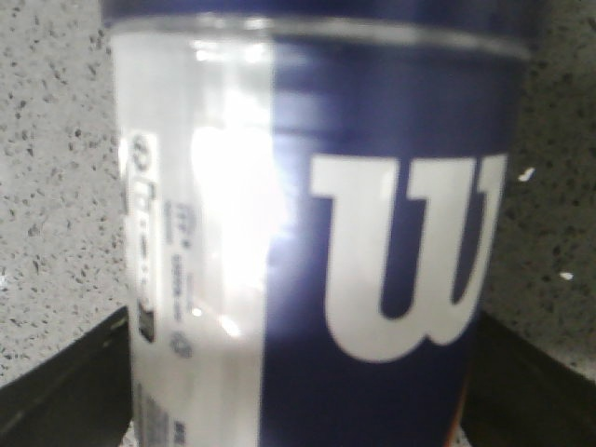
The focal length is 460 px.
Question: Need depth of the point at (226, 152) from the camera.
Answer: 0.06 m

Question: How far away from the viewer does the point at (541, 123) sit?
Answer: 0.12 m

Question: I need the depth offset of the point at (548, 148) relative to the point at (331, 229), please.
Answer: 0.06 m

